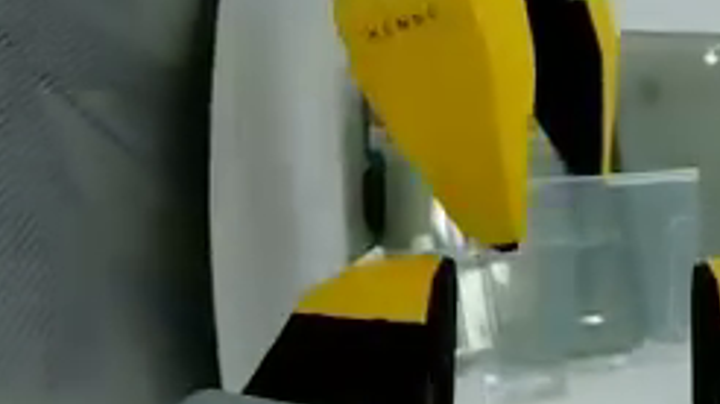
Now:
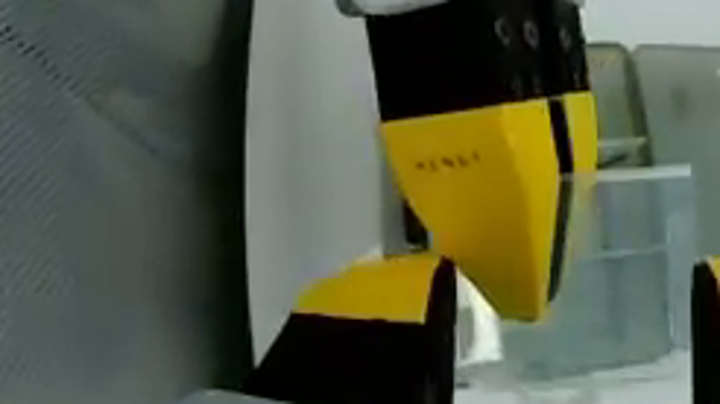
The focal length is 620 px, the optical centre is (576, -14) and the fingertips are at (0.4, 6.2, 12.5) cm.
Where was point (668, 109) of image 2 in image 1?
[636, 95]
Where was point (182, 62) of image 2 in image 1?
[152, 60]
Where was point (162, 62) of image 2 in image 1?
[131, 58]
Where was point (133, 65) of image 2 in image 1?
[101, 59]
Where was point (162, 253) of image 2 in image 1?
[129, 248]
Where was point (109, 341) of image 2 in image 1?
[74, 332]
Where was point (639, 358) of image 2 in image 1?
[616, 347]
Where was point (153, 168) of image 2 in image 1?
[123, 163]
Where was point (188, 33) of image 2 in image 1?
[157, 30]
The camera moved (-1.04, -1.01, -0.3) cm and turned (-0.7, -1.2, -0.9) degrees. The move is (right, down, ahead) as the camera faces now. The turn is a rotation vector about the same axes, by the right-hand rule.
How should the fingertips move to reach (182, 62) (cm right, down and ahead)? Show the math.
Same point in image 1: (152, 60)
Lens distortion: too large to triangulate
Estimated depth ≈ 26.4 cm
Right of the camera ≈ -19.7 cm
Down from the camera ≈ 3.8 cm
Offset = (right, down, depth) − fingertips = (-19.7, 3.8, 26.4) − (0.4, 6.2, 12.5) = (-20.1, -2.4, 13.9) cm
Between the fingers? no
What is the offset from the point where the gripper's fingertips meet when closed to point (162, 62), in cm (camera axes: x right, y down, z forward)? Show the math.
Same point in image 1: (131, 58)
Lens distortion: too large to triangulate
Estimated depth ≈ 25.0 cm
Right of the camera ≈ -20.0 cm
Down from the camera ≈ 3.7 cm
Offset = (right, down, depth) − fingertips = (-20.0, 3.7, 25.0) − (0.4, 6.2, 12.5) = (-20.4, -2.5, 12.5) cm
Between the fingers? no
